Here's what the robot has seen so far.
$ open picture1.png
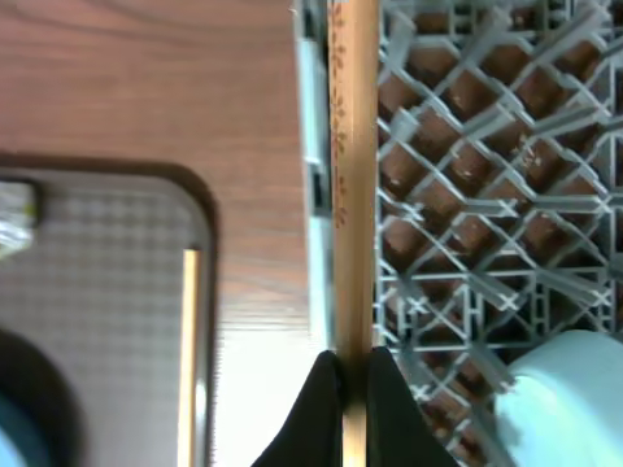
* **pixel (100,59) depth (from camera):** 0.34 m
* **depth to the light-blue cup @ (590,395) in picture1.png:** 0.21 m
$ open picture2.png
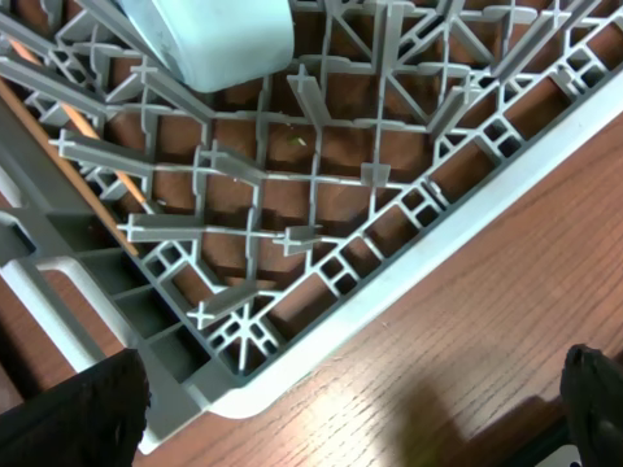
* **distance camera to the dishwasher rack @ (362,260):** 0.27 m
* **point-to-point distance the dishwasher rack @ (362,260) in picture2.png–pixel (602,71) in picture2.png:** 0.19 m
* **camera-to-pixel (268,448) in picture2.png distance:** 0.30 m
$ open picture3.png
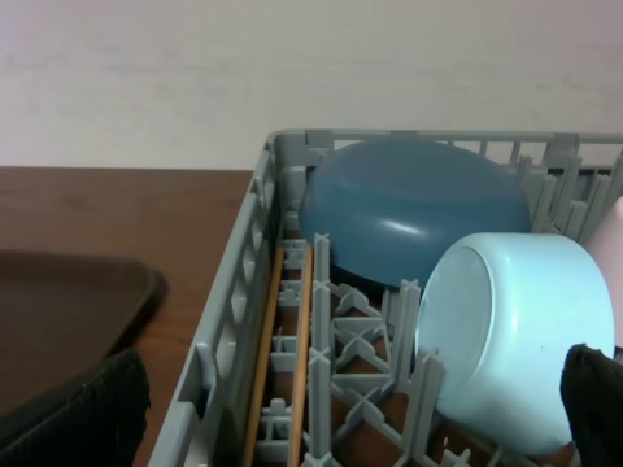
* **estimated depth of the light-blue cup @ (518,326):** 0.18 m
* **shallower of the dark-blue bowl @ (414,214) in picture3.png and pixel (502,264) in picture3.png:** Pixel (502,264) in picture3.png
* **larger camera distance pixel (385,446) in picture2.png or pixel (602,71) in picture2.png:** Pixel (385,446) in picture2.png
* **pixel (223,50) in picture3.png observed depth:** 0.54 m
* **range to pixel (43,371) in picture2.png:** 0.31 m
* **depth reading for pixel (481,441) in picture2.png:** 0.28 m
